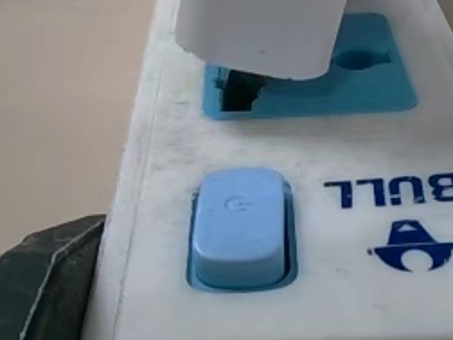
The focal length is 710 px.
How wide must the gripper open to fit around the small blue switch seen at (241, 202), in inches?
about 0.4in
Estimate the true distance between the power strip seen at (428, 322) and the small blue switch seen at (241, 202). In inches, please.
about 1.0in
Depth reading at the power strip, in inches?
about 2.8in
